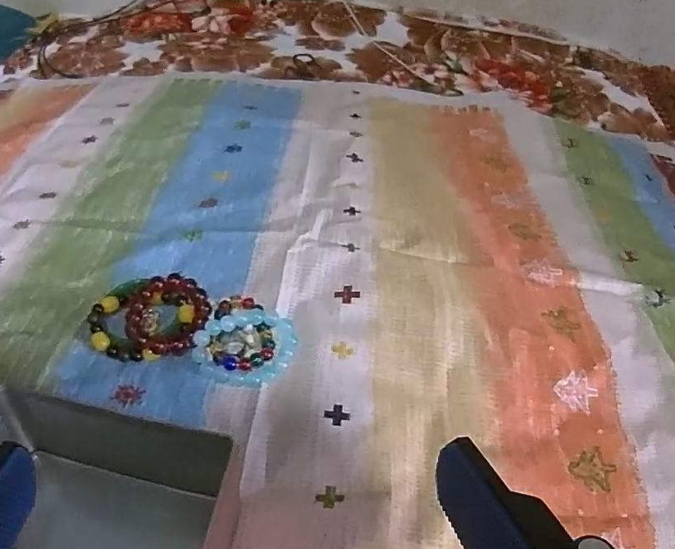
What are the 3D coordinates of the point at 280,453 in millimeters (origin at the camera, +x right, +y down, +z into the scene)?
(-32, 107, 289)

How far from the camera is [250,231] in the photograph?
451mm

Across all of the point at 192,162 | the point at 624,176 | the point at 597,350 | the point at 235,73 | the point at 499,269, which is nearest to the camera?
the point at 597,350

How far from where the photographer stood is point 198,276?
0.405 m

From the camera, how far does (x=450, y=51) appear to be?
0.843 m

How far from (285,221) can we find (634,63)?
931mm

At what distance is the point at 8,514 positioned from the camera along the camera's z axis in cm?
7.9

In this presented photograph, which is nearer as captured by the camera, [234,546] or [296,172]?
[234,546]

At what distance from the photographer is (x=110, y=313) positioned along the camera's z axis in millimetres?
361

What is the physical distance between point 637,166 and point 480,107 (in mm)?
272

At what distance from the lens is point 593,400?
1.139 feet

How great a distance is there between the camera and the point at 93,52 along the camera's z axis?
813 millimetres

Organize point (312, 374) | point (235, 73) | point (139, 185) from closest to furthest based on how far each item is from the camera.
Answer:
point (312, 374) < point (139, 185) < point (235, 73)

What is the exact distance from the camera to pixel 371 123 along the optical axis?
2.129 ft

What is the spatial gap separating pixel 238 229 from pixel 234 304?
3.89 inches

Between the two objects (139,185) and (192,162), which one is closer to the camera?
(139,185)

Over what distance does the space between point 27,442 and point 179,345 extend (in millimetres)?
127

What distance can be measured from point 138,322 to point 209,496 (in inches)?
6.01

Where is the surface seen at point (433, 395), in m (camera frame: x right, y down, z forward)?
(0.068, 0.081, 0.338)

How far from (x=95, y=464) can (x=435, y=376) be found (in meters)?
0.236

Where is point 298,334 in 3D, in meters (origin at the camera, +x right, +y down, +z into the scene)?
(-0.028, 0.043, 0.363)

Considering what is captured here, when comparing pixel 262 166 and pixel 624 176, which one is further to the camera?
pixel 624 176

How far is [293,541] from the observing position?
0.800ft
